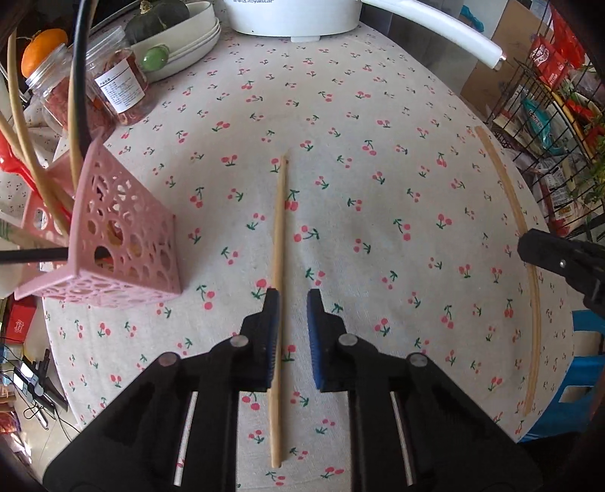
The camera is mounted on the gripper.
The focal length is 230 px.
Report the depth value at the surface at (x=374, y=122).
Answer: 19.5 centimeters
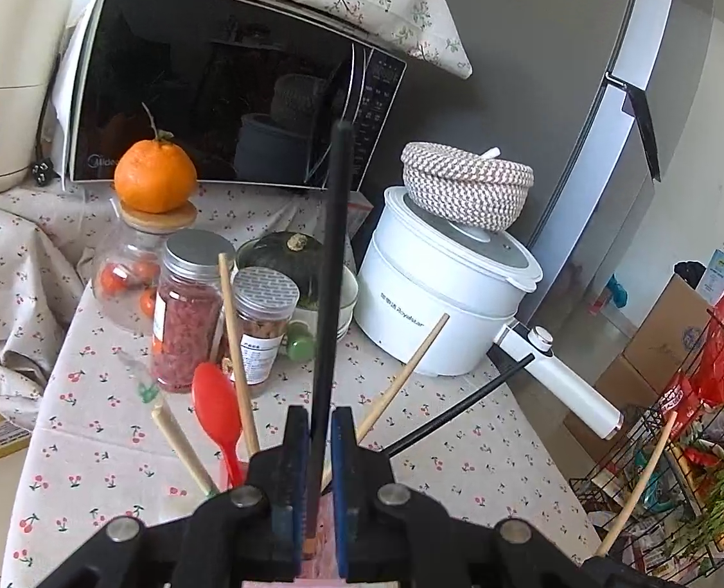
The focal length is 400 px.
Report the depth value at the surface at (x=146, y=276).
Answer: 35.5 centimeters
